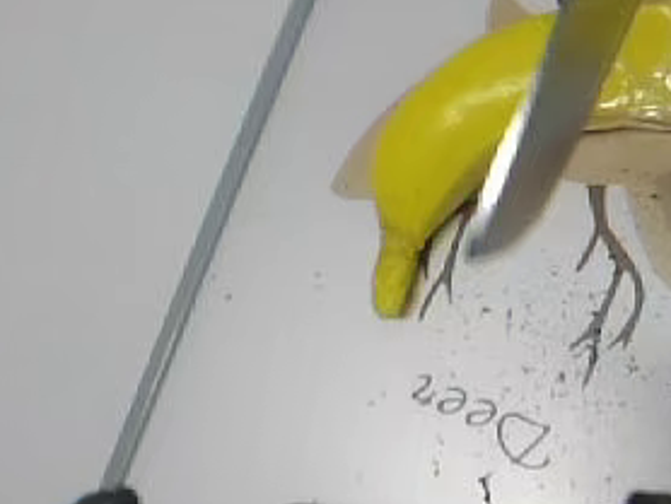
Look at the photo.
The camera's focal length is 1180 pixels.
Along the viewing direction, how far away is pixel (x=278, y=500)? I'd say 36.5 centimetres.
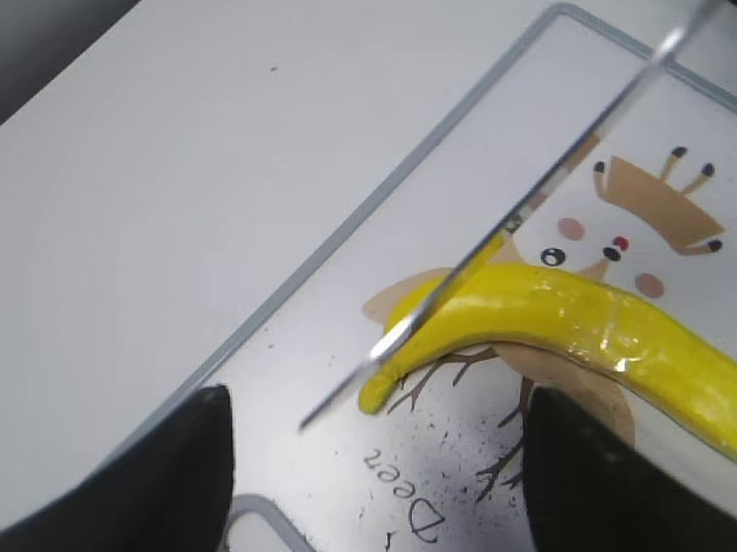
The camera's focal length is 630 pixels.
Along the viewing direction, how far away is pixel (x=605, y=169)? I'd say 32.1 centimetres.
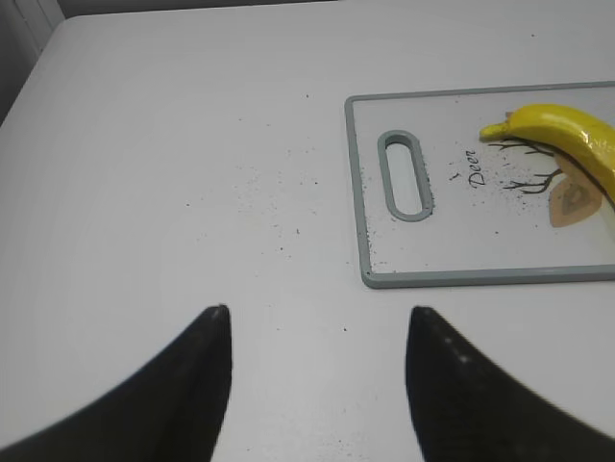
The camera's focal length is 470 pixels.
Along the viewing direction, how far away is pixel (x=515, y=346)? I'd say 33.7 centimetres.
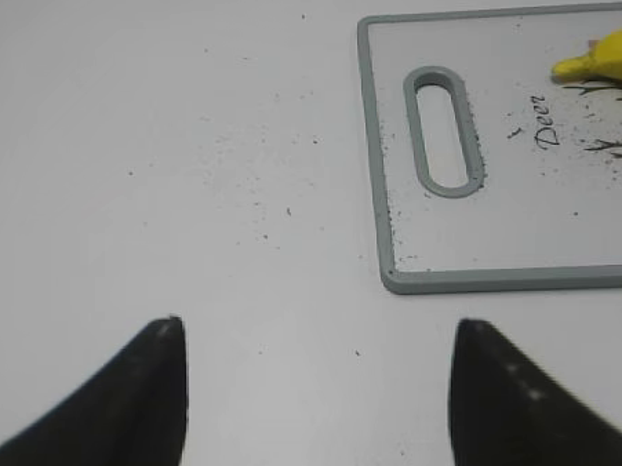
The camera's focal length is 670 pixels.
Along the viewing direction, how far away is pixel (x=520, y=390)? I'd say 9.3 centimetres.
